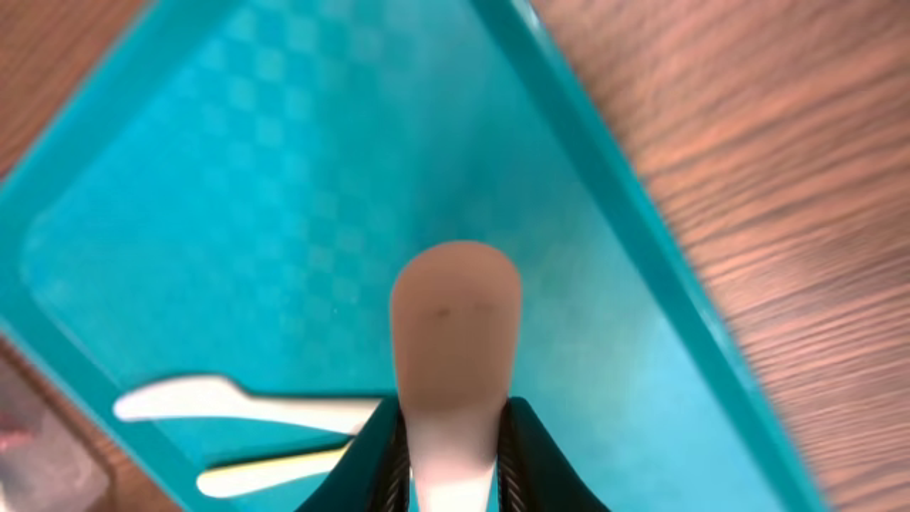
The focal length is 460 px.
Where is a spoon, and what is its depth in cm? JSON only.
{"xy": [457, 292], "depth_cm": 7.5}
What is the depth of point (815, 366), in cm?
17.9
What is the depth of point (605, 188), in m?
0.16
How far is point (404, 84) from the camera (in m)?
0.17
